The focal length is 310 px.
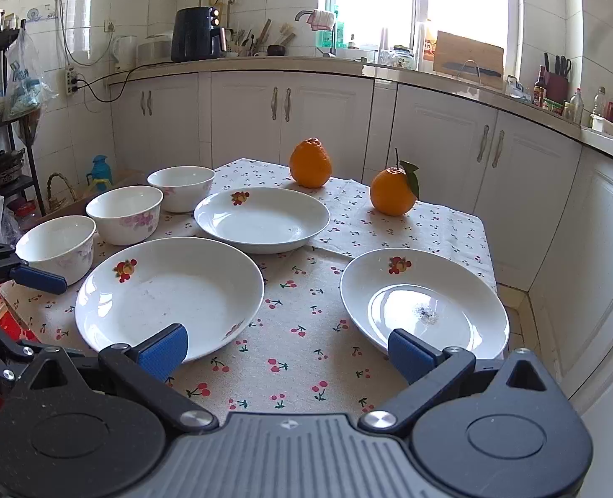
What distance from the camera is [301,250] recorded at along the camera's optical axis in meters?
0.402

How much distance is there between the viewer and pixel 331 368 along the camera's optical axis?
24.9 cm

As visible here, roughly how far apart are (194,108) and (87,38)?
37.02 inches

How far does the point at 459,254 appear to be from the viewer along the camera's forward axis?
44.1 centimetres

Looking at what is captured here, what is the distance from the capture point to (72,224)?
321 millimetres

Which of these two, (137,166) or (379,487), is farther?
(137,166)

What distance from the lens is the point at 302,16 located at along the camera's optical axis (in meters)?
1.237

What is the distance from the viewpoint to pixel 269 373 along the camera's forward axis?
23.8 centimetres

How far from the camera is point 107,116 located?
1.566 metres

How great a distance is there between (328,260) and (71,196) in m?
1.574

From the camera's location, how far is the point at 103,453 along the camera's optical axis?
0.039 metres

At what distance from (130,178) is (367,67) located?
147.0 centimetres

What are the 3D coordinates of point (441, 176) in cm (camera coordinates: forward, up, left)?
(109.3, 27.6, -51.7)

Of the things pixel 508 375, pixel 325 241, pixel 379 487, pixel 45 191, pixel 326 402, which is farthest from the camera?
pixel 45 191

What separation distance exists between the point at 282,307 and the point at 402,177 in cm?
31.2

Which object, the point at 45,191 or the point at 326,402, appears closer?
the point at 326,402

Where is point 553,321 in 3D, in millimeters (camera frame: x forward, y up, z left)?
(818, -243, -873)

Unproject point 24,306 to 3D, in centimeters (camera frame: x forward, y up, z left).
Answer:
(24.2, -6.5, 32.2)

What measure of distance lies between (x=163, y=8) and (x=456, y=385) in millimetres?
2425

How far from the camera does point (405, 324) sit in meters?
0.292

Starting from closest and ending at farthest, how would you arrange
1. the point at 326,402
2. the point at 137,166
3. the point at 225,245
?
the point at 326,402 → the point at 225,245 → the point at 137,166

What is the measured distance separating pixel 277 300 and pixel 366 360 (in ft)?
0.359

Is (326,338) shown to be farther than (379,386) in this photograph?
Yes
